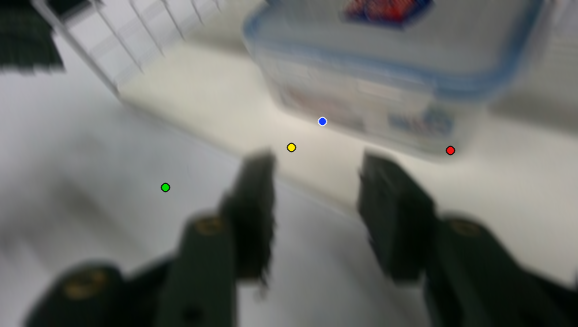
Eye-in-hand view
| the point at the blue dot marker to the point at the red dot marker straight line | 67 mm |
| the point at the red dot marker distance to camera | 133 mm |
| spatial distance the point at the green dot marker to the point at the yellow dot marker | 84 mm |
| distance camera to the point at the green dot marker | 184 mm |
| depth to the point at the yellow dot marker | 164 mm |
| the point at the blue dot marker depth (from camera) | 168 mm |
